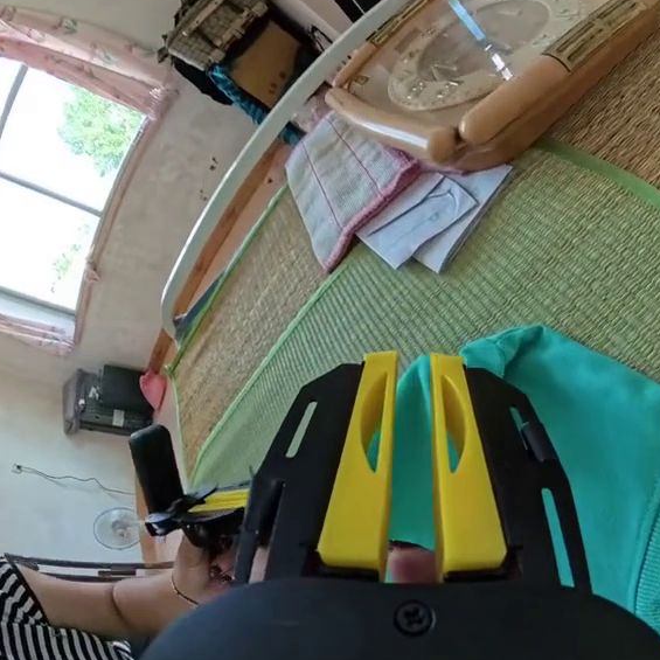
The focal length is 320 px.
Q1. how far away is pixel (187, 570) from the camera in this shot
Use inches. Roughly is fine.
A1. 10 in

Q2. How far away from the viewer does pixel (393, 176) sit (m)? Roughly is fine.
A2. 0.35 m

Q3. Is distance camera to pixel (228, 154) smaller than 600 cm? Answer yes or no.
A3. yes

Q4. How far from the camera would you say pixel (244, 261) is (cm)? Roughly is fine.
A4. 66 cm

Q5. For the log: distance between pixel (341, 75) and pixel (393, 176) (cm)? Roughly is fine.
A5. 28 cm

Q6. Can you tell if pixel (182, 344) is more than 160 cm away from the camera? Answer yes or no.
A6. no

